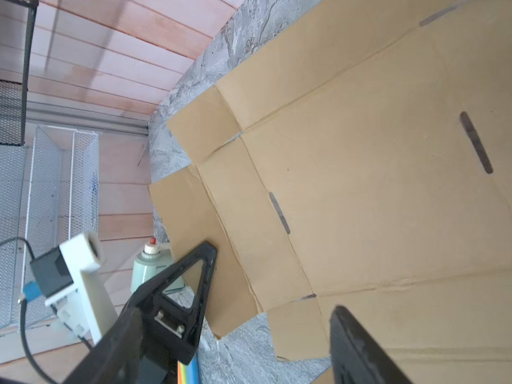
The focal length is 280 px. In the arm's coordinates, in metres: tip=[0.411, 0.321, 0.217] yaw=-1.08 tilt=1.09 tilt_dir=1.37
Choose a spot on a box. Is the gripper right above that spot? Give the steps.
Box: at (374, 176)
Spot straight below the gripper: (445, 258)
Offset right in the picture ≈ -0.031 m
Offset up in the picture ≈ 0.055 m
Picture right, in the arm's axes = (cos(yaw), sin(yaw)) = (cos(-1.08), sin(-1.08)) = (0.471, -0.882)
Picture up, in the arm's axes = (-sin(yaw), cos(yaw)) = (0.882, 0.471)
Move = offset right · picture right + offset up · picture up = -0.031 · (0.471, -0.882) + 0.055 · (0.882, 0.471) = (0.034, 0.053) m
Target = tip + move = (0.411, 0.321) + (0.034, 0.053) = (0.445, 0.374) m
Distance to move = √(0.034² + 0.053²) = 0.063 m
Lined up (within 0.02 m)? 0.063 ≥ 0.02, so no
